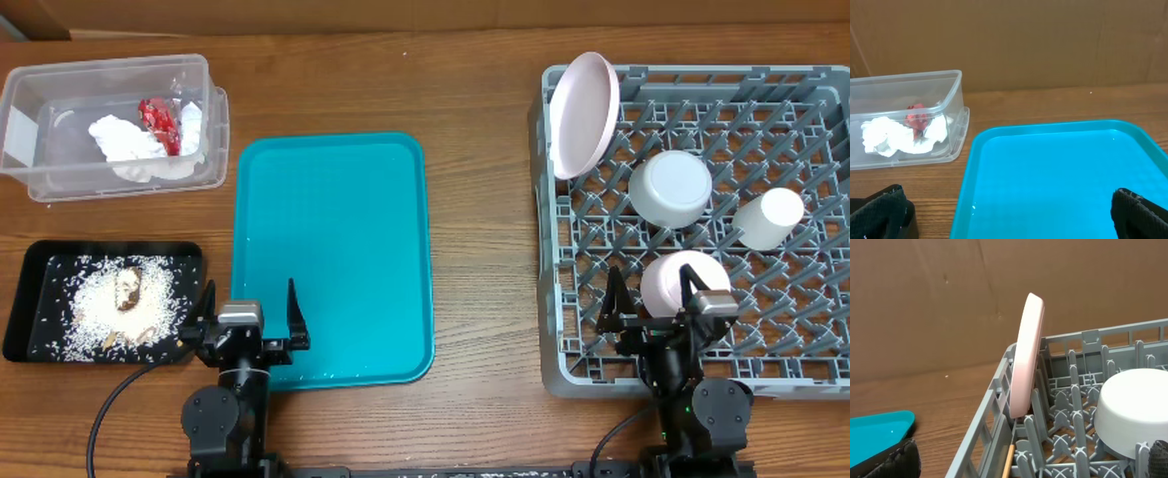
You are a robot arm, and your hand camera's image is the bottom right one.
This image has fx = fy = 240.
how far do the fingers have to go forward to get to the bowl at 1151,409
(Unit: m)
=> 0.123 meters
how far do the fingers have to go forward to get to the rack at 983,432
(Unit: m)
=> 0.141 meters
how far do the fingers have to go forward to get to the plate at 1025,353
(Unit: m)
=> 0.178 meters
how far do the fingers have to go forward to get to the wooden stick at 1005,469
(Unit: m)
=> 0.140 meters
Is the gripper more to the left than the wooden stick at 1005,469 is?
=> no
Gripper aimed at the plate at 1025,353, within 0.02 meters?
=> no
